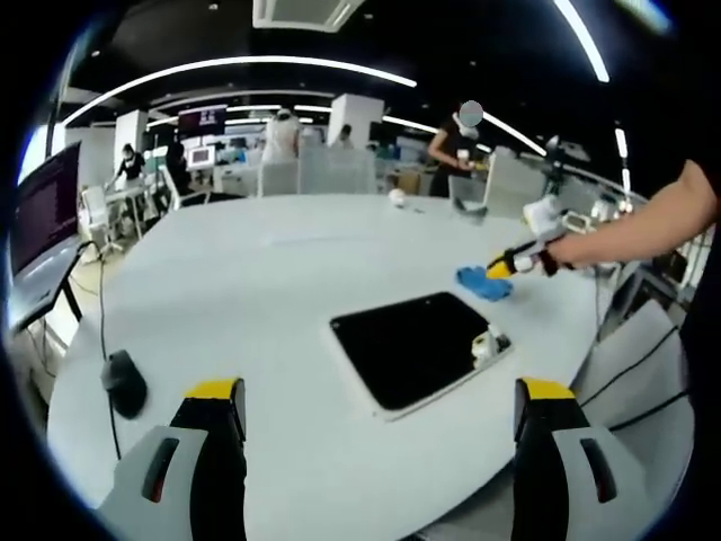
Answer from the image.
Query: What depth does the camera see the cloth located at x=482, y=282 at in inches? A rough figure will do.
Result: About 18 inches.
Query: Of the white table located at x=260, y=282 and the surface at x=346, y=78, which is a longer way from the camera?
Result: The surface at x=346, y=78.
Query: Work out how far the surface at x=239, y=282 is from the camera's viewpoint. In inches, please. A rough figure will do.
Result: About 15 inches.
Query: How far back from the lens is the surface at x=471, y=453 in inches? A rough figure will do.
Result: About 7 inches.
Query: Compare the surface at x=470, y=219 with the surface at x=270, y=91: which one is closer to the camera?
Result: The surface at x=470, y=219.
Query: how far away is the surface at x=500, y=239 from the camera in this shot
In inches, please. A rough figure will do.
Result: About 32 inches.
Query: How far off is the surface at x=327, y=443 from whoever took this picture in inches? A rough figure will do.
Result: About 7 inches.
